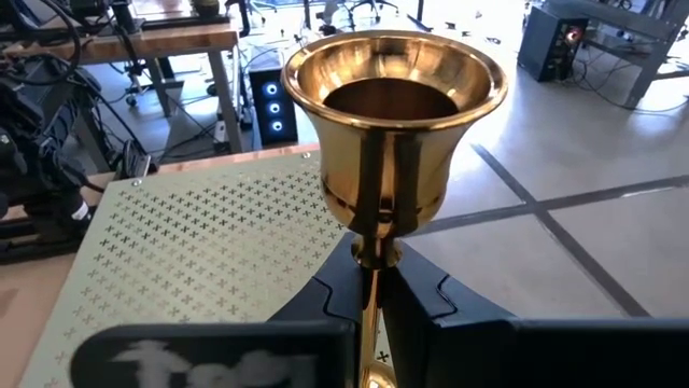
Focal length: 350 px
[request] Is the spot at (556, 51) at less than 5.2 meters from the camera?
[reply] yes
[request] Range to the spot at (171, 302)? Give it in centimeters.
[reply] approx. 24.0 centimeters
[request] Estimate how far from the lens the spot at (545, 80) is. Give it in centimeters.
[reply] approx. 288.1 centimeters
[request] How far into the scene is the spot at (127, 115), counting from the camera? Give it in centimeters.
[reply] approx. 247.5 centimeters
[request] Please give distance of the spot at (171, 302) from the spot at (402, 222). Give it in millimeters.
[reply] approx. 221 millimeters
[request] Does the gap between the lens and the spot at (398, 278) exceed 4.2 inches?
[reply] no
